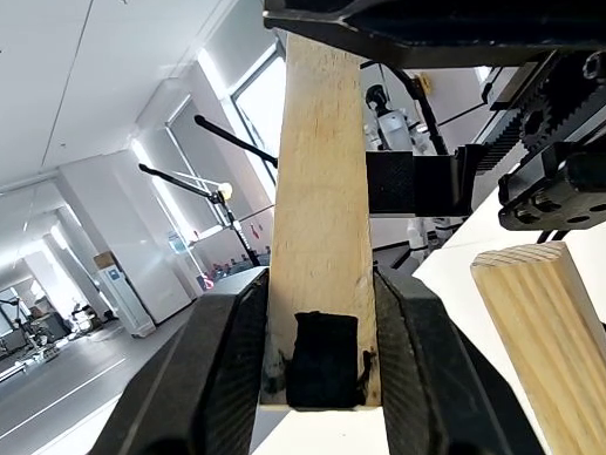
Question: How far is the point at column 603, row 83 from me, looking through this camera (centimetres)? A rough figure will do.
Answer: 8

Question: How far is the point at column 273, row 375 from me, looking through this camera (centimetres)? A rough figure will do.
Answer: 8

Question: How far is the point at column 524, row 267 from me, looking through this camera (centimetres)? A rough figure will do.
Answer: 14

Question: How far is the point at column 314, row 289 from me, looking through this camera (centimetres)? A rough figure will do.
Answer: 9

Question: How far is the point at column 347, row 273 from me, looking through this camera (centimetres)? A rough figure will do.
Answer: 9

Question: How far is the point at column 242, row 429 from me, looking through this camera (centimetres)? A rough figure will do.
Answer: 7

